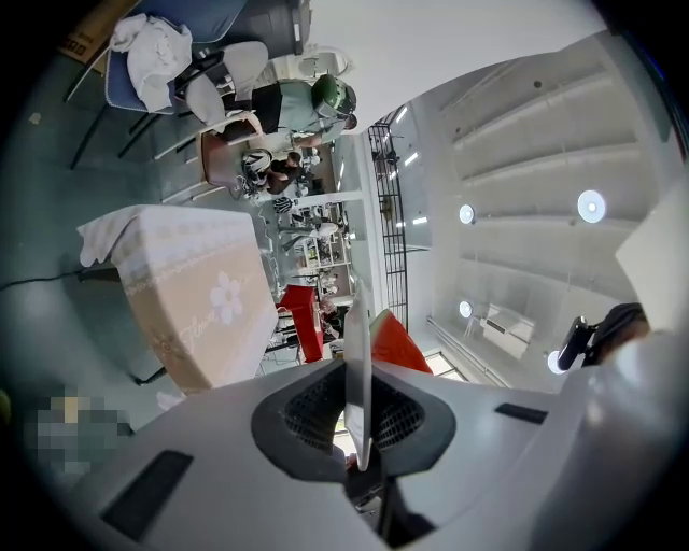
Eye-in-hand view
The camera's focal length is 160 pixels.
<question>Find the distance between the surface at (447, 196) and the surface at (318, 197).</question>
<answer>Best guess: 480 centimetres.</answer>
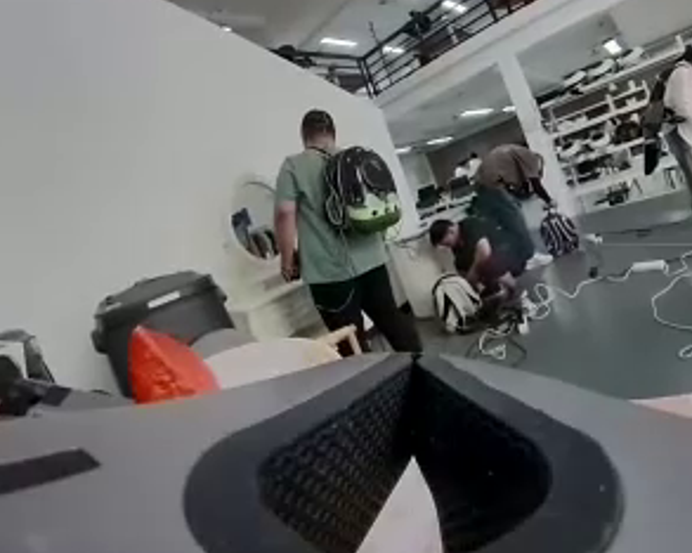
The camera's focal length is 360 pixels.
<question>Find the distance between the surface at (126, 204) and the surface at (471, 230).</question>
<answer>Best guess: 229 centimetres.</answer>
